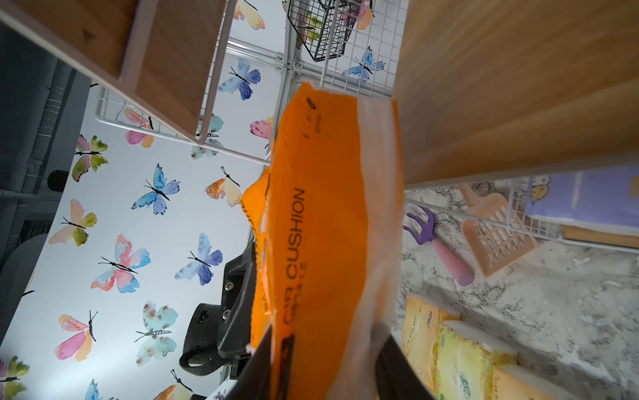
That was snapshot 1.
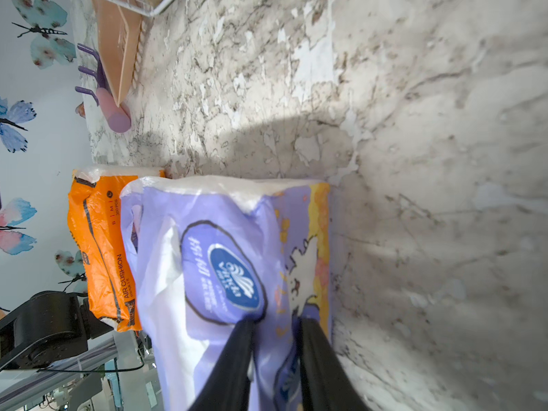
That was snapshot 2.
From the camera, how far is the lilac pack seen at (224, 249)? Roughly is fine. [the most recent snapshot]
8cm

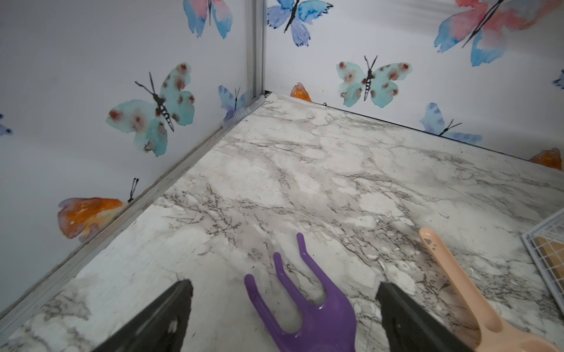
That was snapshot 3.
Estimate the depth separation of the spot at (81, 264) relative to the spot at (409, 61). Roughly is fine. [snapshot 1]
41cm

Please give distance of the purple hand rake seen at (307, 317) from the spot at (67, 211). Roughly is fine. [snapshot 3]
29cm

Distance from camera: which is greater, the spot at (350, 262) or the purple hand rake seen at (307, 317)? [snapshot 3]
the spot at (350, 262)

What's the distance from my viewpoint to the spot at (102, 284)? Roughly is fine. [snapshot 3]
17cm

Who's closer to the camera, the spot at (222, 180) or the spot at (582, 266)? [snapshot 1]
the spot at (582, 266)

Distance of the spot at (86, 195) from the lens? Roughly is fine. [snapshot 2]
18cm

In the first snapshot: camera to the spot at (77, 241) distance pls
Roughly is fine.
61cm

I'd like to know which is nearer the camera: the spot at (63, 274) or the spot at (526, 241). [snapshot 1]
the spot at (526, 241)

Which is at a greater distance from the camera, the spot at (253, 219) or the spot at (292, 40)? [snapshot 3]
the spot at (292, 40)

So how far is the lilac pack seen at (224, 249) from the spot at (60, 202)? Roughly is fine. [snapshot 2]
70cm

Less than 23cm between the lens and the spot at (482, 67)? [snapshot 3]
no

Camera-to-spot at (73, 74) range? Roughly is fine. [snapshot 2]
55cm

